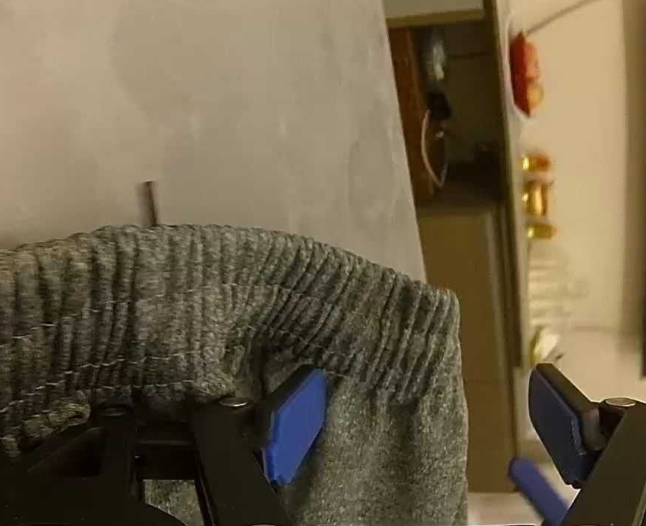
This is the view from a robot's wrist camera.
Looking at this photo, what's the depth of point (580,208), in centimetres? Approx. 164.8 centimetres.
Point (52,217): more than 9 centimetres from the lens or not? Yes.
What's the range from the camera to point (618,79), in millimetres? Approx. 1405 millimetres.
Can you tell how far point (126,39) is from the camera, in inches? Approx. 5.7 inches.
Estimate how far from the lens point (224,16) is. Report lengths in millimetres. Approx. 187 millimetres.
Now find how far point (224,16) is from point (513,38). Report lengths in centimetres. Approx. 144.4 centimetres.
